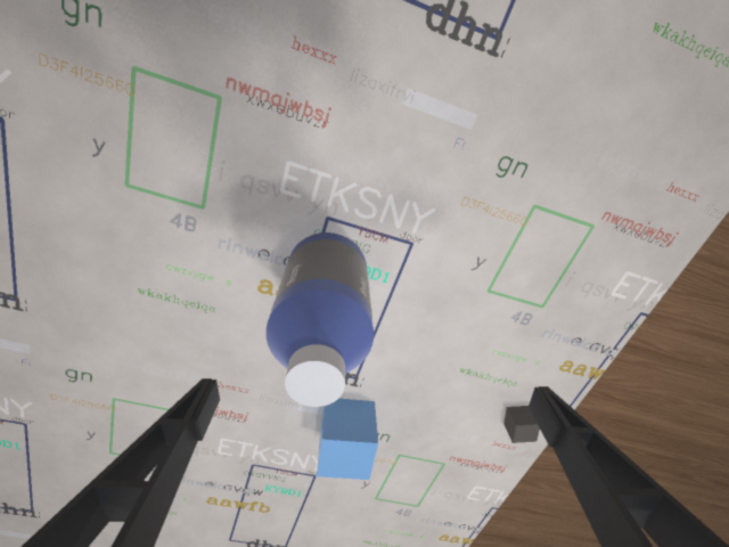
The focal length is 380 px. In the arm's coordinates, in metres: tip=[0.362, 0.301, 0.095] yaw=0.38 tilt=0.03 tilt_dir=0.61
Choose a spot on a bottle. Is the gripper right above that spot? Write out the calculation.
Bottle: pixel (321, 318)
Spot straight below the gripper: (361, 224)
Error right in the image: about -0.024 m
Error up in the image: about -0.017 m
Image right, in the arm's axes = (cos(yaw), sin(yaw)) = (cos(0.38), sin(0.38)) = (0.929, 0.371)
Image up, in the arm's axes = (-sin(yaw), cos(yaw)) = (-0.371, 0.929)
Move = error right * image right + error up * image up = -0.024 * (0.929, 0.371) + (-0.017) * (-0.371, 0.929) = (-0.016, -0.025) m
New position = tip + move = (0.362, 0.301) + (-0.016, -0.025) = (0.346, 0.276) m
Distance to move = sqrt((-0.016)^2 + (-0.025)^2) = 0.030 m
Lined up (within 0.02 m)? 0.030 >= 0.02, so no
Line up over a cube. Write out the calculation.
Cube: pixel (347, 440)
Spot straight below the gripper: (361, 224)
Error right in the image: about -0.005 m
Error up in the image: about -0.181 m
Image right, in the arm's axes = (cos(yaw), sin(yaw)) = (cos(0.38), sin(0.38)) = (0.929, 0.371)
Image up, in the arm's axes = (-sin(yaw), cos(yaw)) = (-0.371, 0.929)
Move = error right * image right + error up * image up = -0.005 * (0.929, 0.371) + (-0.181) * (-0.371, 0.929) = (0.063, -0.170) m
New position = tip + move = (0.362, 0.301) + (0.063, -0.170) = (0.425, 0.131) m
Distance to move = sqrt(0.063^2 + (-0.170)^2) = 0.181 m
Already lined up (within 0.02 m)? 0.181 >= 0.02, so no
